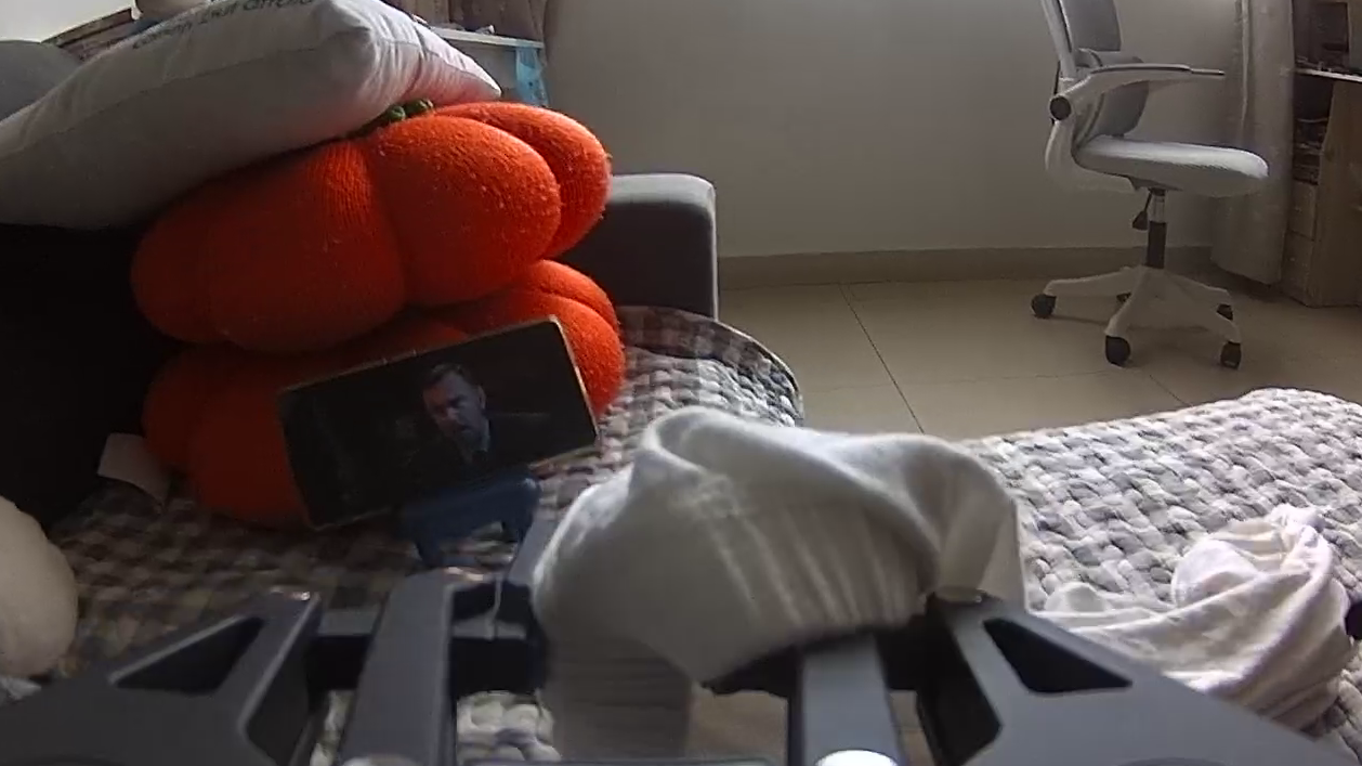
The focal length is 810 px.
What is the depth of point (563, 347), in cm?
44.4
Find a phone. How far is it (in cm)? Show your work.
Pixel: (404, 429)
Edge pixels: (290, 463), (579, 380)
Apparent size = √((579 - 290)² + (463 - 380)²) = 301 px
Physical size ≈ 16.1 cm
Depth = focal length × physical size / apparent size = 810 × 16.1 / 301 = 43.3 cm
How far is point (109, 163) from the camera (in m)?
0.435
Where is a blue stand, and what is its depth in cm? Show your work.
Pixel: (507, 503)
Edge pixels: (407, 538), (537, 502)
Apparent size = √((537 - 407)² + (538 - 502)²) = 135 px
Physical size ≈ 6.8 cm
Depth = focal length × physical size / apparent size = 810 × 6.8 / 135 = 40.8 cm
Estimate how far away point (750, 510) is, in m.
0.094
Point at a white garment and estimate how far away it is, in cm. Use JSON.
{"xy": [741, 542], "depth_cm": 9.2}
